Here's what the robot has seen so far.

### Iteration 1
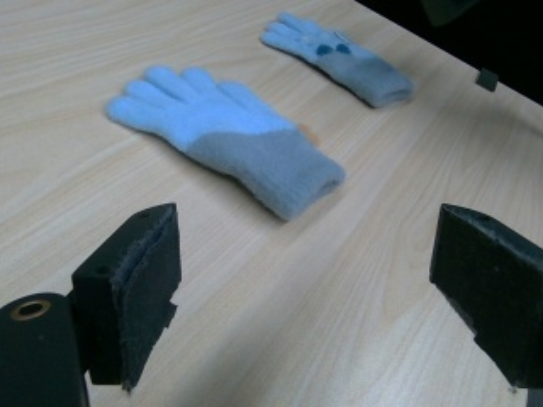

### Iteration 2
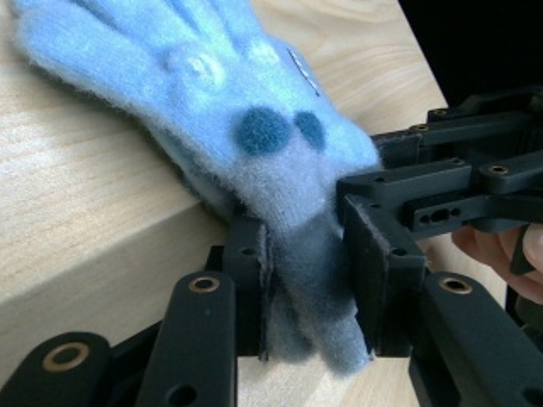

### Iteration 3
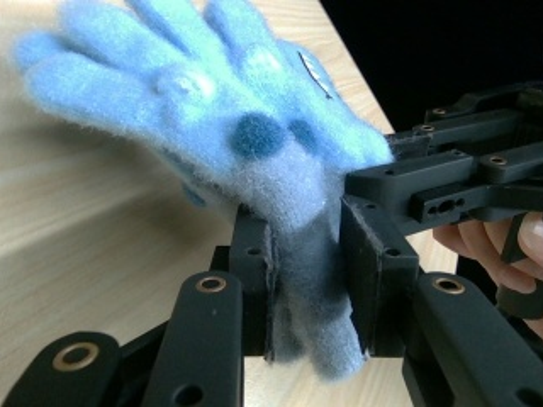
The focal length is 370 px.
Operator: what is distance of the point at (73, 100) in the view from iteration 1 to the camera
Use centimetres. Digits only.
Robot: 20.4
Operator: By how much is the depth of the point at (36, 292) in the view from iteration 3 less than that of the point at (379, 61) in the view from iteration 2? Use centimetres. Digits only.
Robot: 15.0
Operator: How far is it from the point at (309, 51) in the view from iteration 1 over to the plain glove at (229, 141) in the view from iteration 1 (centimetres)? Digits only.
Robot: 15.0
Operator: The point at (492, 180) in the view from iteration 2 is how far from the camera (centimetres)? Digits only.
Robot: 10.6
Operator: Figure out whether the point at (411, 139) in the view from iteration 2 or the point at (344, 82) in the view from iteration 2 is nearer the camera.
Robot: point at (411, 139) in the view from iteration 2
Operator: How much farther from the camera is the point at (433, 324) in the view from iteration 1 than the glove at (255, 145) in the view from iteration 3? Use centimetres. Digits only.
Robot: 8.1
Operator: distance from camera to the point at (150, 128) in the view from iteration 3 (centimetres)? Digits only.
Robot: 8.7
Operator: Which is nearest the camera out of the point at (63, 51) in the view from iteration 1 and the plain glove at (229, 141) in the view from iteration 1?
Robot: plain glove at (229, 141) in the view from iteration 1
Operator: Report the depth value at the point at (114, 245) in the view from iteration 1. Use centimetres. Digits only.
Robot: 7.4
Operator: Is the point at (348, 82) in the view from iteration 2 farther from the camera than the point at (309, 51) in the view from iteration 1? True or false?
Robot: false
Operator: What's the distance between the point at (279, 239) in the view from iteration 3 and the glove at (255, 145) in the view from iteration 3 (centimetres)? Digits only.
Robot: 2.4
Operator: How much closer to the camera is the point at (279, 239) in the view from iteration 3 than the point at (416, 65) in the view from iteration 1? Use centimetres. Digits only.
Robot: 27.1
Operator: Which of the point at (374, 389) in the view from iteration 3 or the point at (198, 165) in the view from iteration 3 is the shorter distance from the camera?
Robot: point at (198, 165) in the view from iteration 3
